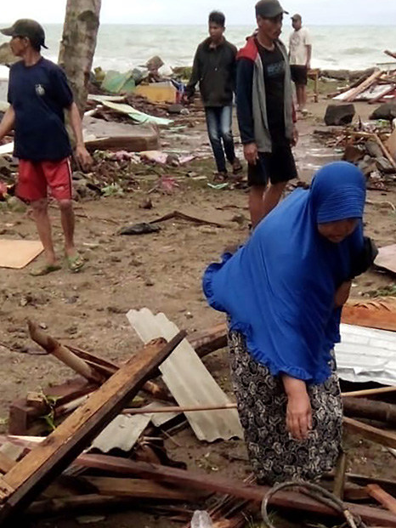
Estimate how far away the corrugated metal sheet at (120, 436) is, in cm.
375.6
